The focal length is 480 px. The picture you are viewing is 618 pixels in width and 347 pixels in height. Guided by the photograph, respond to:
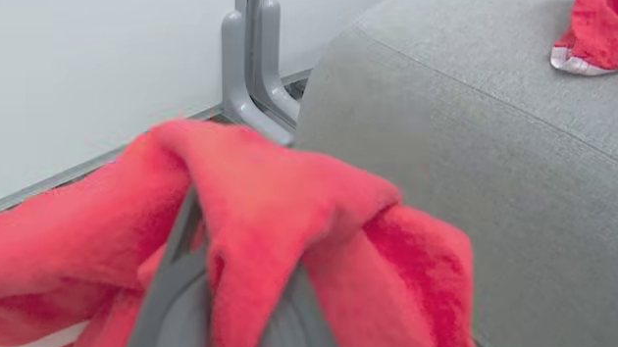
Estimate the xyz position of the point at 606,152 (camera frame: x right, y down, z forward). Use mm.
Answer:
(211, -16, 370)

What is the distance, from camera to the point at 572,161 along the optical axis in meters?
0.379

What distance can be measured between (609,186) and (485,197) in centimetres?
8.8

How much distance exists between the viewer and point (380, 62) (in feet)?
1.585

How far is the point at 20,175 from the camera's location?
24.02 inches

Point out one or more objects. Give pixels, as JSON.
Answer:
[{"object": "hanging red garment", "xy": [299, 211]}]

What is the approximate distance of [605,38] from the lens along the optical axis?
40.8cm

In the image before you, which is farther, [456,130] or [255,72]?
[255,72]

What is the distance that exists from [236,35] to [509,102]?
1.554ft

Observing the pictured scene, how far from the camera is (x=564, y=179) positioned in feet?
1.249

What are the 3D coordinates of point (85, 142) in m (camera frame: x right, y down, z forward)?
(-0.324, -0.045, 0.660)

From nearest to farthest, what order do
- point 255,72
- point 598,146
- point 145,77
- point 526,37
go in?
point 598,146, point 526,37, point 145,77, point 255,72

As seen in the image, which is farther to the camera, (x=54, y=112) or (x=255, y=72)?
(x=255, y=72)

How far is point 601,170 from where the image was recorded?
369 millimetres

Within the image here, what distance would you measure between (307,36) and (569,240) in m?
0.631

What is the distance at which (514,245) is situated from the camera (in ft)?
1.370

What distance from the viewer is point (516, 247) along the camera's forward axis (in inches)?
16.42

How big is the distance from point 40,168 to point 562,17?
64.6cm
